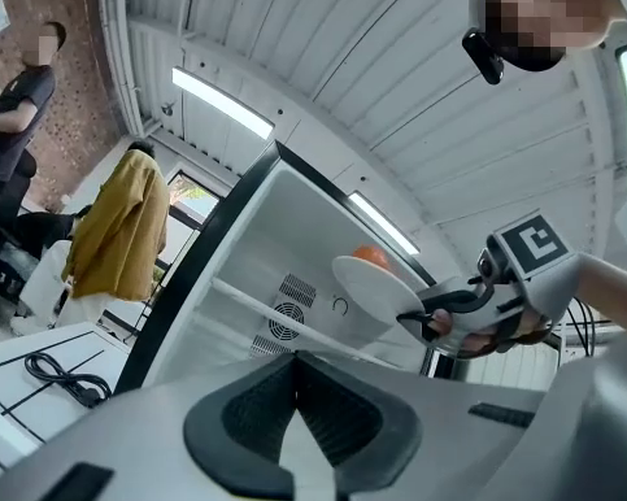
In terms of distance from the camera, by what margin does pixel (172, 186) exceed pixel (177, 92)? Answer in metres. Around 0.97 m.
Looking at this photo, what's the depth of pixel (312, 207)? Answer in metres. Around 0.27 m.
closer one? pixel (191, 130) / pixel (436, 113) Pixel (436, 113).
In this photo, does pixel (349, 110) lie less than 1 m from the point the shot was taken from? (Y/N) N.
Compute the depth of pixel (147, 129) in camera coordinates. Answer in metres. Around 2.20 m.
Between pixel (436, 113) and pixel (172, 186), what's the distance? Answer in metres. Around 3.65 m.
